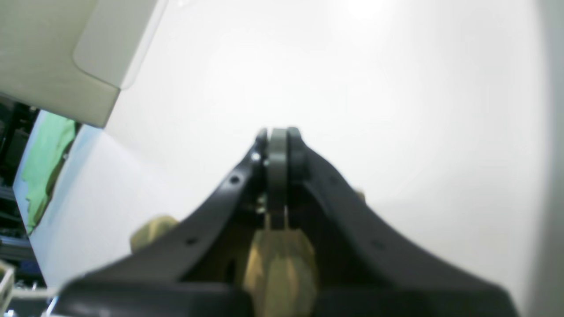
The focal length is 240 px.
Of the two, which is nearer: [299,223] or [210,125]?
[299,223]

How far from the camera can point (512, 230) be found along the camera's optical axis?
0.396ft

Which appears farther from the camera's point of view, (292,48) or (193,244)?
(292,48)

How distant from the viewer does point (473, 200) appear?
0.438 feet

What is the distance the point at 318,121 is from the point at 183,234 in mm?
167

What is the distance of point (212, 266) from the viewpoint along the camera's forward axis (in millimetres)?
61

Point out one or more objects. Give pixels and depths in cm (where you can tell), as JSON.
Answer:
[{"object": "green cloth", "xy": [44, 163], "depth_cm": 76.6}, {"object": "beige panel", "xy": [53, 57], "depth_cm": 46.9}, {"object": "T-shirt", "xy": [279, 265]}]

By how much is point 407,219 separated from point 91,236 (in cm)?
49.3

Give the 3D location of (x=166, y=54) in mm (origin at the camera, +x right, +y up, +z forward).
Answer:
(-220, 198, 457)

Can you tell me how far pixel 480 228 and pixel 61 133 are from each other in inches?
40.00

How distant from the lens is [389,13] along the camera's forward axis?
0.665 ft

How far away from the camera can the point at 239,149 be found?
259mm

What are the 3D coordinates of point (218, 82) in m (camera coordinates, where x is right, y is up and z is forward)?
(-0.086, 0.101, 0.323)

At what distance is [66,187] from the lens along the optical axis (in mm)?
577

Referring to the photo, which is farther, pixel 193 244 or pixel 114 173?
pixel 114 173

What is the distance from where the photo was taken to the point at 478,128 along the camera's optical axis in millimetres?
143

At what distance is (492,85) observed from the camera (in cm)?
14.5

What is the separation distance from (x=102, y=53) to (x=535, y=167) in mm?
699
